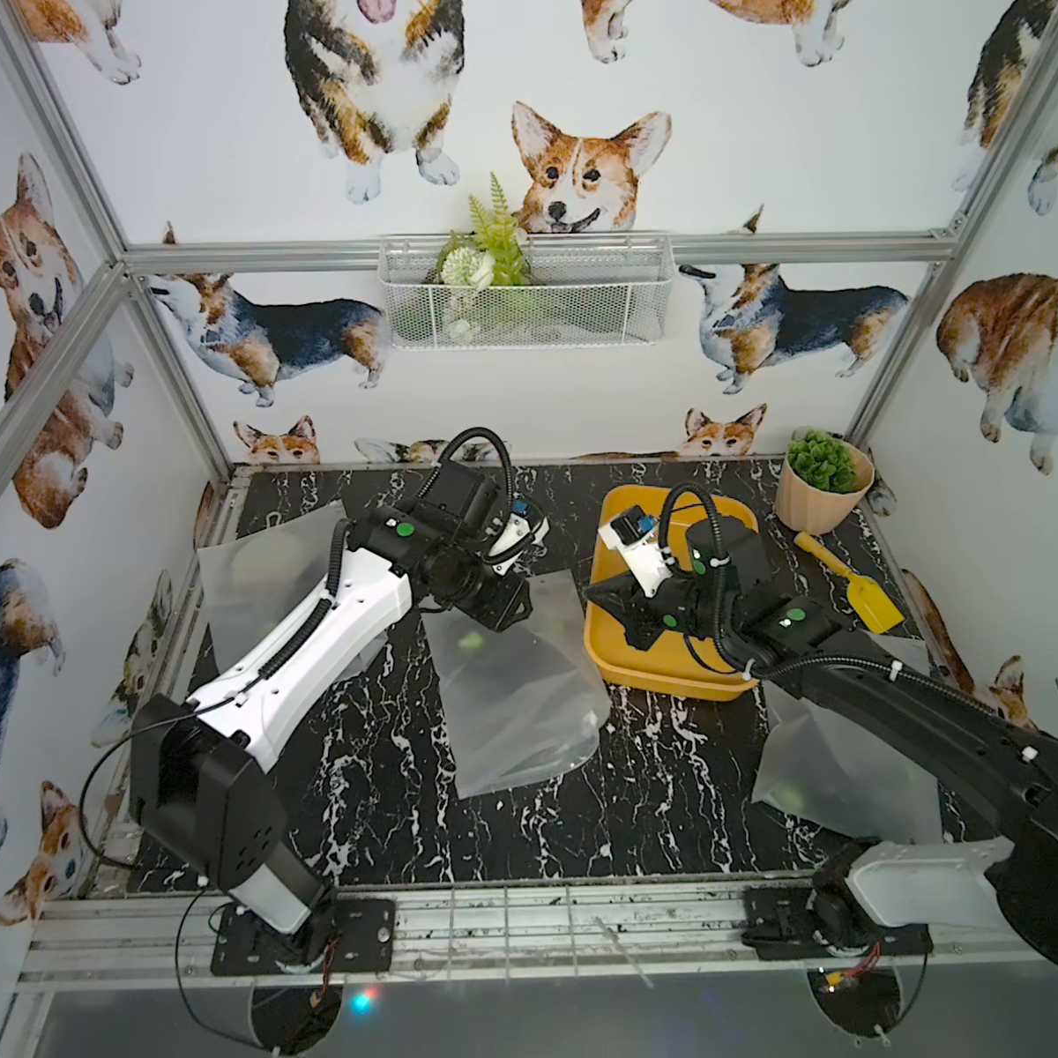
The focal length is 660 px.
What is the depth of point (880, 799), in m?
0.807
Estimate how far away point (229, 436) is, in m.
1.227
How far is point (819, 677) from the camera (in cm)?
55.4
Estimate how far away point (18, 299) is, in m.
0.758
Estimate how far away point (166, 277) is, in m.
0.976
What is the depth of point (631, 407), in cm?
120.3
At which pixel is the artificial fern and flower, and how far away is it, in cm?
(489, 254), 83.4 cm
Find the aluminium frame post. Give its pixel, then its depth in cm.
(112, 292), 92.0 cm
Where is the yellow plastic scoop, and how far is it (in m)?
(868, 600), 1.023 m
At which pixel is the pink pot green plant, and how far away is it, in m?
(823, 479), 1.057 m
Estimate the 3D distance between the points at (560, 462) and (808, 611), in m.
0.714
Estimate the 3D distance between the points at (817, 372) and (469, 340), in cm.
62.7
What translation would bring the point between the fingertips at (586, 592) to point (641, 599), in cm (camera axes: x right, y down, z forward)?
4.8, -0.3, -9.5
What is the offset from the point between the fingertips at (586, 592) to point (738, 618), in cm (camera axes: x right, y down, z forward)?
12.1, 0.4, -18.3
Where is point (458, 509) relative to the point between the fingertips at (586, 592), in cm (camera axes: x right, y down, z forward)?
-14.1, -9.8, -17.4
